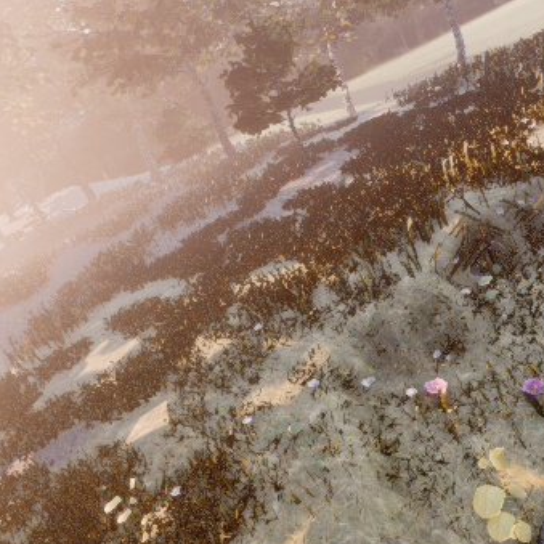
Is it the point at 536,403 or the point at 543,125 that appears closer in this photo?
the point at 536,403

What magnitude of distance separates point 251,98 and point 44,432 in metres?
21.6

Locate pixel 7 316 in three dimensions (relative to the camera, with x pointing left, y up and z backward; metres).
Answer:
(18.80, -3.12, -35.86)

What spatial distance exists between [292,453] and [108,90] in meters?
60.9

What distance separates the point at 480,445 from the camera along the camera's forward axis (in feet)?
30.8

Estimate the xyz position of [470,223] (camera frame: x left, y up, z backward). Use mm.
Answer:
(-5894, 1467, -15458)

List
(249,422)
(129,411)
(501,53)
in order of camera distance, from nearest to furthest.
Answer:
(249,422), (129,411), (501,53)

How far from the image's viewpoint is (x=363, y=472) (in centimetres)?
858

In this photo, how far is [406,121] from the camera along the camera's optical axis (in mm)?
29411

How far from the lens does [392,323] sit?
12.5 m

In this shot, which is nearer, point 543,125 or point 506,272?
point 506,272

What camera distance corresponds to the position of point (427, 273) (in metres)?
13.5

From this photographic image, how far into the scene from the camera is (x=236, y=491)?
9.59 meters

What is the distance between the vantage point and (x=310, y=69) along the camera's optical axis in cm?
3245

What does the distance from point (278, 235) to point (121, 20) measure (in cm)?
2490

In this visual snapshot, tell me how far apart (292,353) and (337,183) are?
13442 millimetres

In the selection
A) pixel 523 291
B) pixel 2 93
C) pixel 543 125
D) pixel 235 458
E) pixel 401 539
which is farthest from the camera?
pixel 2 93

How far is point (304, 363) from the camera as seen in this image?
40.4ft

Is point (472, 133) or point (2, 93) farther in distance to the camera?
point (2, 93)

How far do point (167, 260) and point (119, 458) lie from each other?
1578 centimetres

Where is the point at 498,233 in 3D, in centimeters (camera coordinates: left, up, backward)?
(-623, 110, -1440)

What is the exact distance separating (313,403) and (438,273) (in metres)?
5.28

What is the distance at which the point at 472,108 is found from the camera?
25472 mm
